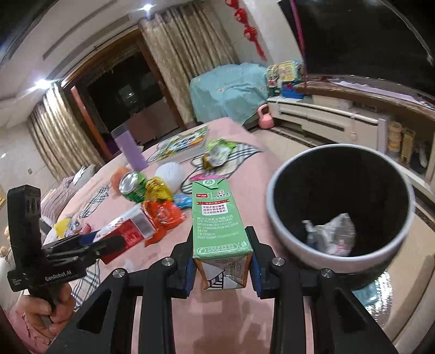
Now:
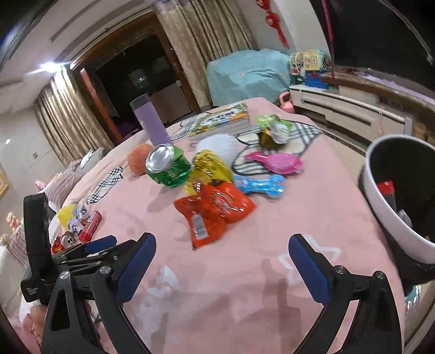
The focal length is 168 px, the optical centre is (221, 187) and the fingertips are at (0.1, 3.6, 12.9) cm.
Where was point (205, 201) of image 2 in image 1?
[151, 214]
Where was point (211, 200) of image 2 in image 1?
[155, 213]
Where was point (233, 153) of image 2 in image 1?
[180, 177]
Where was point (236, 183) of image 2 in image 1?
[176, 201]
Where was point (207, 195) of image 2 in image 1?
[153, 210]
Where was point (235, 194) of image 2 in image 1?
[172, 209]
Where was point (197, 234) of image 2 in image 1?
[146, 237]
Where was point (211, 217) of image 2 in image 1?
[155, 225]
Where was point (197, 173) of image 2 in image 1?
[149, 194]
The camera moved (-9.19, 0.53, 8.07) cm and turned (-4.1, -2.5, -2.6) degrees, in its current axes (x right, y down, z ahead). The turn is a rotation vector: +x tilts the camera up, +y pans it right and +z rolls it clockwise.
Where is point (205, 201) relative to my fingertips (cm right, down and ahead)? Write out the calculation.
Match in image 1: (151, 214)
Lens distortion: too large to triangulate
Depth: about 19.7 cm
Right of the camera = (x - centre x) * depth / focal length = (205 - 221) * 19.7 / 168 = -1.9 cm
Down from the camera = (y - centre y) * depth / focal length = (201 - 187) * 19.7 / 168 = 1.6 cm
Offset = (right, down, depth) - fingertips = (-1.9, 1.6, 19.7) - (0.1, 3.6, 12.9) = (-2.0, -2.0, 6.8) cm
Between the fingers? no
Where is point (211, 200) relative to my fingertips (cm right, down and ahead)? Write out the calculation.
Match in image 1: (155, 213)
Lens distortion: too large to triangulate
Depth: about 19.8 cm
Right of the camera = (x - centre x) * depth / focal length = (211 - 221) * 19.8 / 168 = -1.2 cm
Down from the camera = (y - centre y) * depth / focal length = (200 - 187) * 19.8 / 168 = 1.5 cm
Offset = (right, down, depth) - fingertips = (-1.2, 1.5, 19.8) - (0.1, 3.6, 12.9) = (-1.3, -2.1, 6.9) cm
Between the fingers? no
